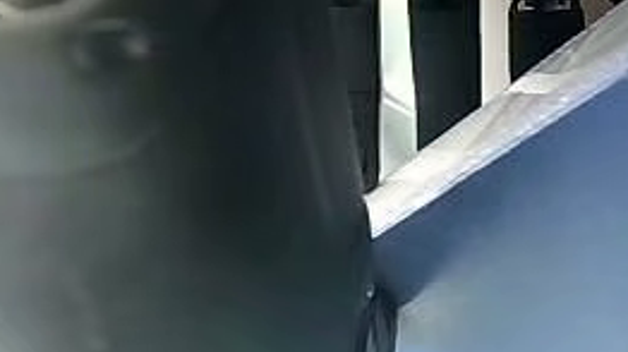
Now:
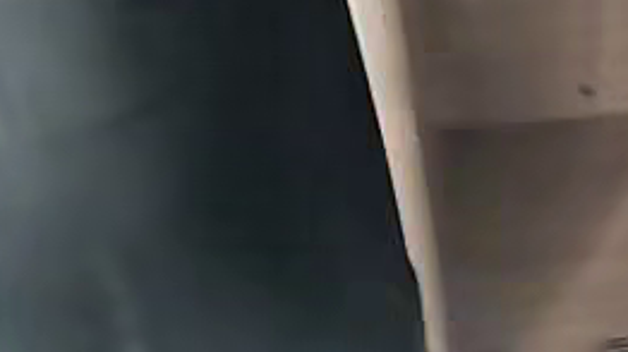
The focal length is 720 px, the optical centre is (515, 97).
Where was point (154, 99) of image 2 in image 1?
on the gripper
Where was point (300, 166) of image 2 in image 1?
on the gripper
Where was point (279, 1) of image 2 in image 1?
on the gripper
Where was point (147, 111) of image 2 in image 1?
on the gripper
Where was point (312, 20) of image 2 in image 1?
on the gripper
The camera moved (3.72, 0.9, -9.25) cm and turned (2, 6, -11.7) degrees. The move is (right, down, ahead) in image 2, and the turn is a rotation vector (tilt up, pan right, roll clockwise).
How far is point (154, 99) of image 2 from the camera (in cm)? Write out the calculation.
Match in image 1: it moves with the camera, so can't triangulate
Depth: about 5.8 cm
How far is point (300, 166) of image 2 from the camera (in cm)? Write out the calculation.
Match in image 1: it moves with the camera, so can't triangulate
Depth: about 7.0 cm
